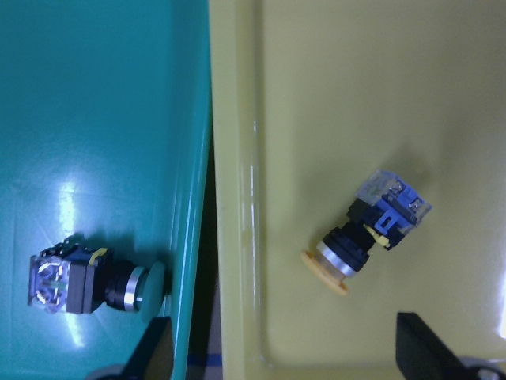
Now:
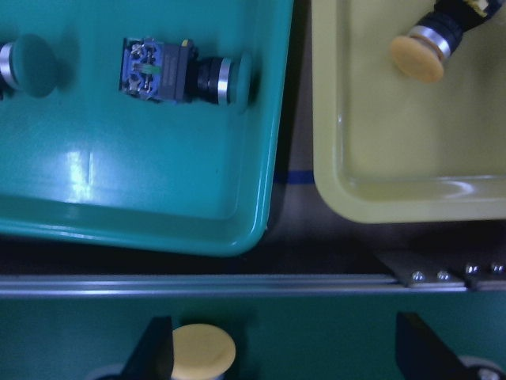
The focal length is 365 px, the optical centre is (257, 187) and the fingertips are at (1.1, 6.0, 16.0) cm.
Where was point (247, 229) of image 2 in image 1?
out of view
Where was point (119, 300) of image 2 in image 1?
out of view
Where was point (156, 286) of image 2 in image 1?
out of view
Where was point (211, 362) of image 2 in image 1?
out of view
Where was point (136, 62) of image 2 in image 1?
[44, 278]
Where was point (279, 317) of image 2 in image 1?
out of view
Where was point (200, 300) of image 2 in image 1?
out of view
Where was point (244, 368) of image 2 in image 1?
out of view
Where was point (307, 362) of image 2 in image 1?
out of view
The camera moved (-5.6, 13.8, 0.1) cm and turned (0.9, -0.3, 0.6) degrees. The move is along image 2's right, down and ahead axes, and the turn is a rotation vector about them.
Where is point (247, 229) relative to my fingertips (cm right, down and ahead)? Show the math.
Same point in image 1: out of view, so can't triangulate
Estimated depth ≈ 24.3 cm
Right of the camera = (x − centre x) × depth ÷ focal length = (247 − 257) × 24.3 ÷ 365 = -0.7 cm
Down from the camera = (y − centre y) × depth ÷ focal length = (229 − 187) × 24.3 ÷ 365 = 2.8 cm
Offset = (right, down, depth) − fingertips = (-0.7, 2.8, 24.3) − (1.1, 6.0, 16.0) = (-1.8, -3.2, 8.3) cm
Between the fingers? no
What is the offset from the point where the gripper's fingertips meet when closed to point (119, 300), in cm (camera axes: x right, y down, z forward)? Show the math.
Same point in image 1: out of view, so can't triangulate
Estimated depth ≈ 19.8 cm
Right of the camera = (x − centre x) × depth ÷ focal length = (119 − 257) × 19.8 ÷ 365 = -7.5 cm
Down from the camera = (y − centre y) × depth ÷ focal length = (300 − 187) × 19.8 ÷ 365 = 6.1 cm
Offset = (right, down, depth) − fingertips = (-7.5, 6.1, 19.8) − (1.1, 6.0, 16.0) = (-8.6, 0.1, 3.8) cm
Between the fingers? no
